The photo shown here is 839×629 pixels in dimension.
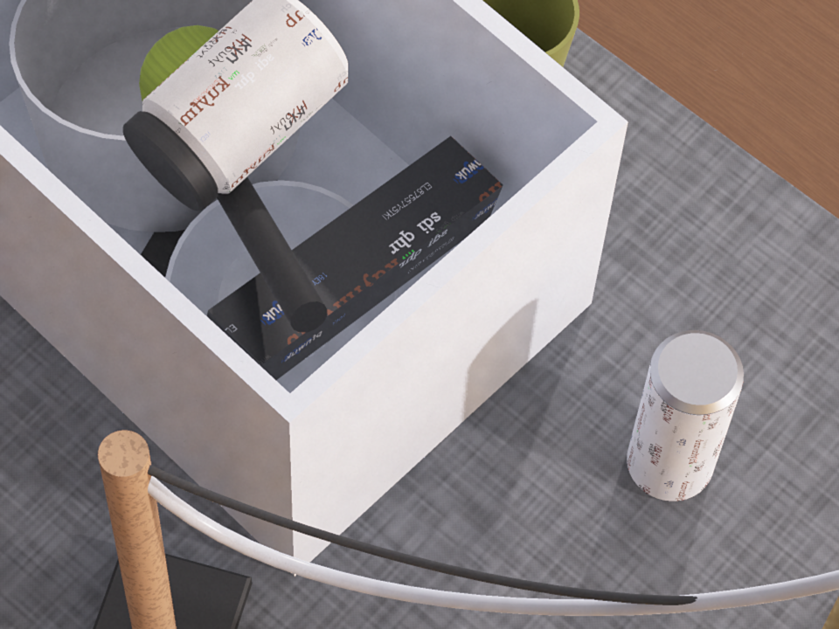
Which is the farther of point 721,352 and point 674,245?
point 674,245

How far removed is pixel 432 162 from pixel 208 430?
21.5 cm

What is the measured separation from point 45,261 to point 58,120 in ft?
0.308

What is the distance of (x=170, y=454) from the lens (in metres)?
1.546

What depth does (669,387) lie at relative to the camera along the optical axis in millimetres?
1435

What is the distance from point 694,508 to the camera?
1.547 m

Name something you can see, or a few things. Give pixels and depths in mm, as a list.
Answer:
- box (365, 254): 1479 mm
- jar (237, 100): 1418 mm

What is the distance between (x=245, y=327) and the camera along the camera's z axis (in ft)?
4.712

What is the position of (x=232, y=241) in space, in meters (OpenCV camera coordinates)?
(-0.114, -0.044, 1.559)

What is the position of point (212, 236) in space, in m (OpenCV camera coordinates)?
(-0.125, -0.047, 1.549)

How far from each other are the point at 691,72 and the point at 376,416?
46.58 inches

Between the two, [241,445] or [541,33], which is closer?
[241,445]

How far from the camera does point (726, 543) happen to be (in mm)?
1538

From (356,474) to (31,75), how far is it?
1.097ft

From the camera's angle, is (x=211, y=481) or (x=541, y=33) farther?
(x=541, y=33)

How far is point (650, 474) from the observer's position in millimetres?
1522

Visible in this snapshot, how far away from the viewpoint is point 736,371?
144.1 centimetres

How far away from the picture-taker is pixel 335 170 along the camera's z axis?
1.643 meters
